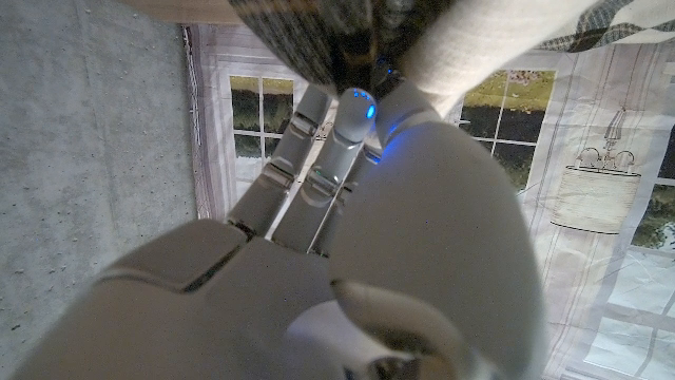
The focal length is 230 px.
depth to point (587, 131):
44.2 centimetres
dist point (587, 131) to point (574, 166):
6.1 centimetres
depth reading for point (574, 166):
45.7 centimetres
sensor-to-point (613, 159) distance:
43.8 centimetres
